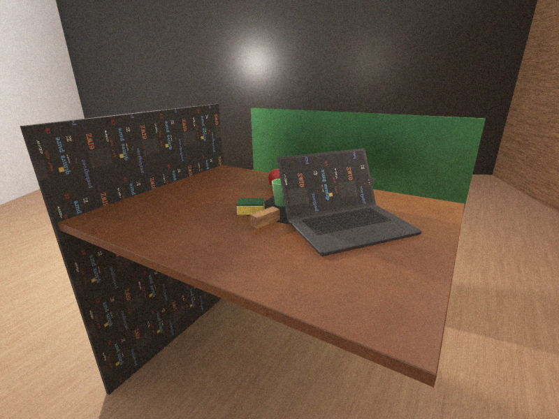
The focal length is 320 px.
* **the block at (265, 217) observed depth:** 99.4 cm
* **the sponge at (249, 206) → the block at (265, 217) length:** 10.2 cm
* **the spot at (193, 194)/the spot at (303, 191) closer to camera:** the spot at (303, 191)
